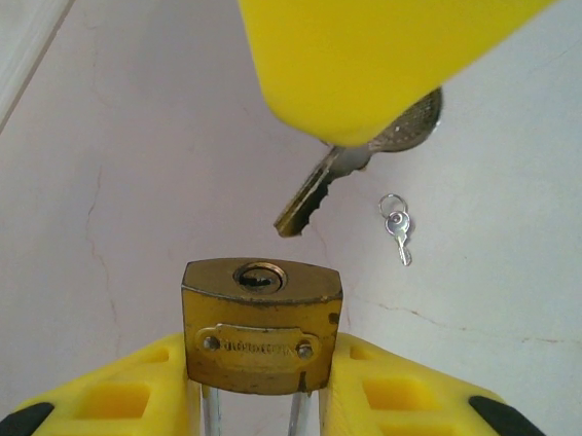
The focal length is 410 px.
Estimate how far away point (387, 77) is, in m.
0.044
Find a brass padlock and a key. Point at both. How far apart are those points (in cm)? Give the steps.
Brass padlock: at (260, 317), depth: about 7.1 cm
Key: at (398, 223), depth: about 22.7 cm
Offset in the image plane: about 8.1 cm
Depth offset = 22.7 - 7.1 = 15.6 cm
Total distance = sqrt(offset in the image plane^2 + depth offset^2) = sqrt(8.1^2 + 15.6^2) = 17.6 cm
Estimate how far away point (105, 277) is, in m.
0.320
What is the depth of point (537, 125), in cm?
21.2
